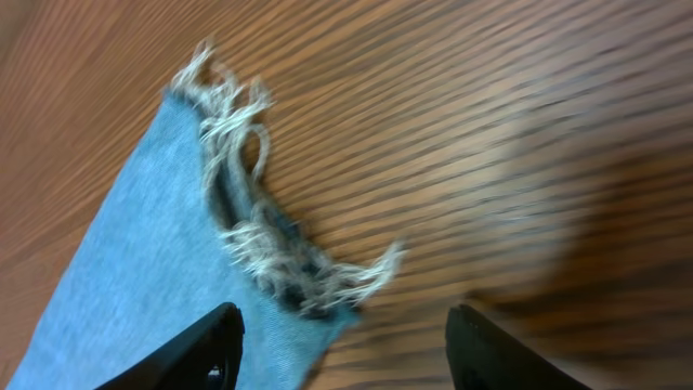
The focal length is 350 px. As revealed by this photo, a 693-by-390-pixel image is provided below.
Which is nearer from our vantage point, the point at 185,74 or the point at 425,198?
the point at 425,198

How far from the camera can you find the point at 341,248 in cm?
13.2

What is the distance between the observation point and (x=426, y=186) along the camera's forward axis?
4.48 inches

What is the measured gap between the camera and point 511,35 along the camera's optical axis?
0.098 meters

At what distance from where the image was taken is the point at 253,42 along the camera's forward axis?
148 mm

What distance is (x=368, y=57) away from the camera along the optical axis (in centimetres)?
12.1

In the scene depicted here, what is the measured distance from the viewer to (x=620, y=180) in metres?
0.087

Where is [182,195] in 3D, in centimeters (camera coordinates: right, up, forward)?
(-8.1, -0.1, 17.6)

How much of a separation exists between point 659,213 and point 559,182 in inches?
0.88

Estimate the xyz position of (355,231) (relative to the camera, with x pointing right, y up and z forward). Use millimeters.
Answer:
(4, -14, 128)

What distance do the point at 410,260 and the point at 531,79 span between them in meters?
0.065

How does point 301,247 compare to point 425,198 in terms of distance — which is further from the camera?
point 301,247

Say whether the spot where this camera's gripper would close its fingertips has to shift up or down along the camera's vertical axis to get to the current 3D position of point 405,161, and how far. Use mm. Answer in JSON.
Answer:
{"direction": "up", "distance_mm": 45}

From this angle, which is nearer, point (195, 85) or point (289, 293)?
point (289, 293)

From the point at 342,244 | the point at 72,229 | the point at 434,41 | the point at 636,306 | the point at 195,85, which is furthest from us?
the point at 72,229

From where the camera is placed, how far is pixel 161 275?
0.193m

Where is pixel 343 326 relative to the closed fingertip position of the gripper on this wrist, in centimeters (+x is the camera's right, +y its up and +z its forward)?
(0.0, -1.6, 3.8)

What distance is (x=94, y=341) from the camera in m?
0.238

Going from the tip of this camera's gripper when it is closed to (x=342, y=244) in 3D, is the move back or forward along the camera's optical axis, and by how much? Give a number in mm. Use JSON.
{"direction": "forward", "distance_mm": 36}

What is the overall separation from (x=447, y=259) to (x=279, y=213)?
0.070 m

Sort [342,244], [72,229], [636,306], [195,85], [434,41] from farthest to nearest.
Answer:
[72,229] → [195,85] → [342,244] → [434,41] → [636,306]

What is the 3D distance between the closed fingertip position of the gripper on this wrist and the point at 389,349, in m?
0.039

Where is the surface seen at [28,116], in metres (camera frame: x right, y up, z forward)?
(-0.249, 0.061, 0.275)

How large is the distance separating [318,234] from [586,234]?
0.086 meters

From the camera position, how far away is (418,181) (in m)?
0.115

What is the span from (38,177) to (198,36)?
0.691 ft

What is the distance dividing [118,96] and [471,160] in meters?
0.204
